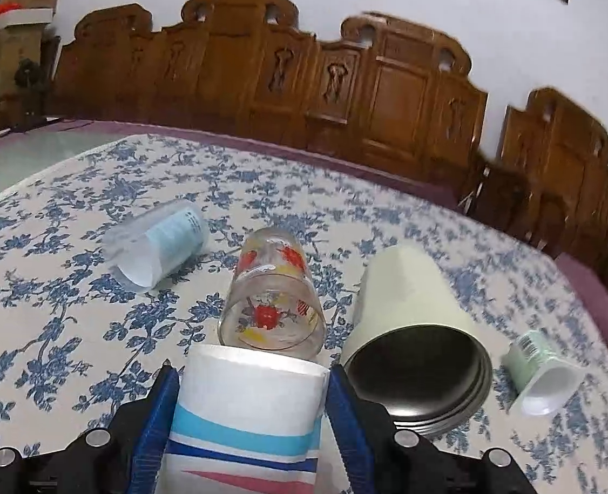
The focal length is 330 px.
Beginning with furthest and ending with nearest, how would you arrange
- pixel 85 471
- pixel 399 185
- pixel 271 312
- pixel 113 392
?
pixel 399 185
pixel 271 312
pixel 113 392
pixel 85 471

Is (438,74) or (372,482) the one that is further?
(438,74)

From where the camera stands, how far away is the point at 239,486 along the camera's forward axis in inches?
2.95

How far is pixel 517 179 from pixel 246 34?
1.14 m

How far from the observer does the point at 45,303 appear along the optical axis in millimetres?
205

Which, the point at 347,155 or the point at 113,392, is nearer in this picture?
the point at 113,392

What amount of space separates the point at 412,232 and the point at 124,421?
0.46 m

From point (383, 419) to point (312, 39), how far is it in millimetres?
1393

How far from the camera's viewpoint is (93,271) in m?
0.25

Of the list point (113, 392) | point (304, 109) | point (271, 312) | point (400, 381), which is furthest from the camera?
point (304, 109)

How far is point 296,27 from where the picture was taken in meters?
1.17

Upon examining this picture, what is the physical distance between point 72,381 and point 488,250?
1.936 feet

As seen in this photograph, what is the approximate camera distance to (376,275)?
234 mm

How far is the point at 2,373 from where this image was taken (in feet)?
0.46

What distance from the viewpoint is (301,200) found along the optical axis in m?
0.48

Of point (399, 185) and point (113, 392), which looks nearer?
point (113, 392)

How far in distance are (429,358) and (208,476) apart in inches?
6.54

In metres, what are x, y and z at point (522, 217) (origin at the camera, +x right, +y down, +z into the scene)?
(0.526, -0.087, 0.670)

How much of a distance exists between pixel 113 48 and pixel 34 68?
44.8 centimetres

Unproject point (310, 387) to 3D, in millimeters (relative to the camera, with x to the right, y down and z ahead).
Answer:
(3, 42, 94)

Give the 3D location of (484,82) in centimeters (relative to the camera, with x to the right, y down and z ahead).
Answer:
(75.8, -69.0, 110.0)

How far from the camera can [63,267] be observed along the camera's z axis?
246 millimetres

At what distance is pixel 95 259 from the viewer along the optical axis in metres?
0.27
